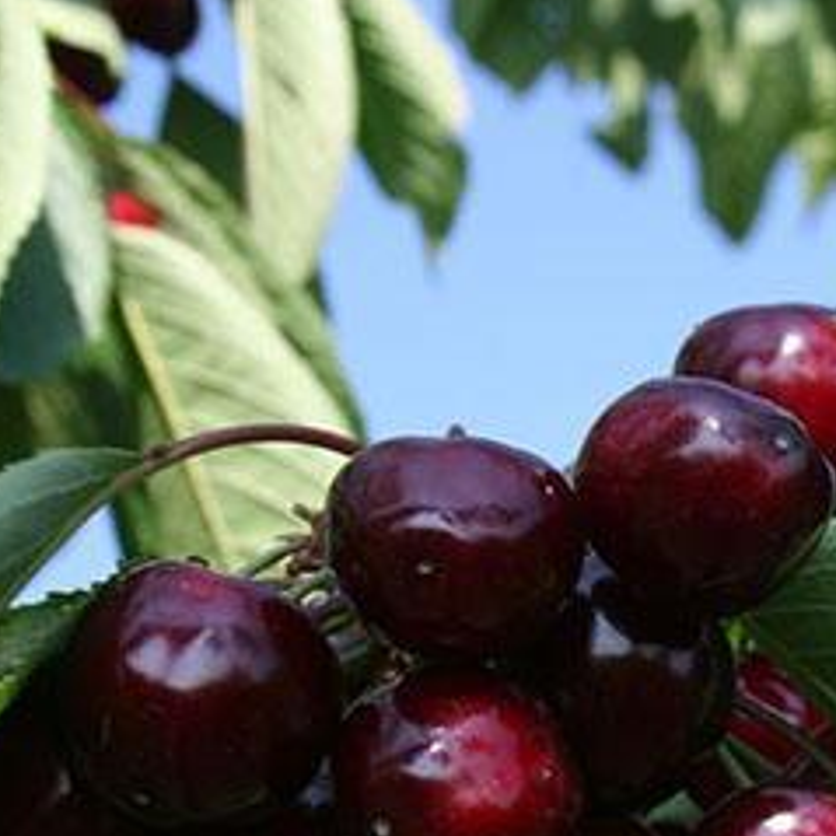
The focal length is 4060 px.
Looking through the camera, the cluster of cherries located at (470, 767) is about 36cm away.
